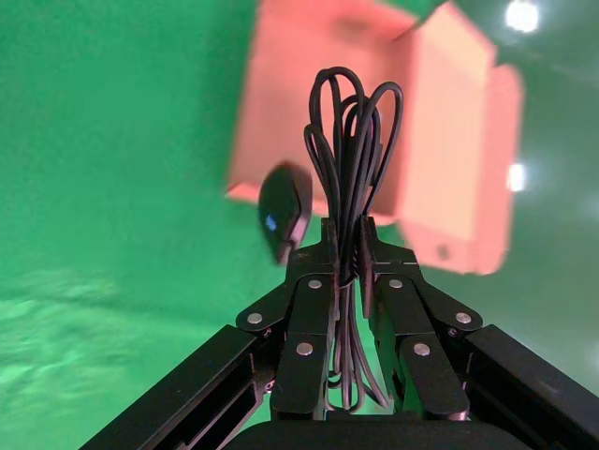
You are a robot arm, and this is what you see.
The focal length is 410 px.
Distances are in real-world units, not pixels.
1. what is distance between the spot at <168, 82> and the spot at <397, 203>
27.4 cm
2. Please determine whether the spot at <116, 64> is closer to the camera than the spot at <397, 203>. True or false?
True
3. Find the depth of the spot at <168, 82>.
40.7 cm
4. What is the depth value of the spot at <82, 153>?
37.9 cm
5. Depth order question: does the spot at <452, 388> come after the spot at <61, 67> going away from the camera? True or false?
False
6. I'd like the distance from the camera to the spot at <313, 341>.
9.0 cm
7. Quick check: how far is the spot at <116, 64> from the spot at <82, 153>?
9.0 cm
